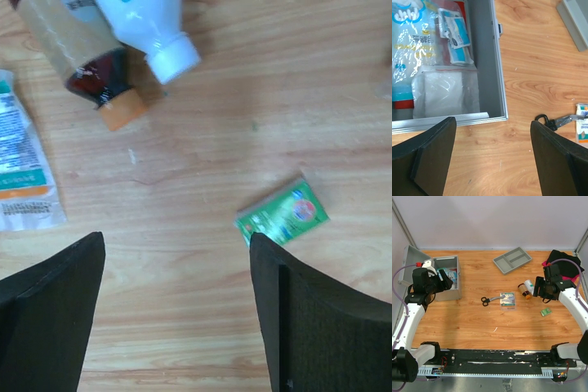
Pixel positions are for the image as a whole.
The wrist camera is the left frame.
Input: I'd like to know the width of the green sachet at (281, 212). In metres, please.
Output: 0.035 m
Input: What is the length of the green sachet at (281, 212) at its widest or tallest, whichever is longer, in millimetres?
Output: 57 mm
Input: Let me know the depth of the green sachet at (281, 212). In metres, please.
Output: 0.244 m
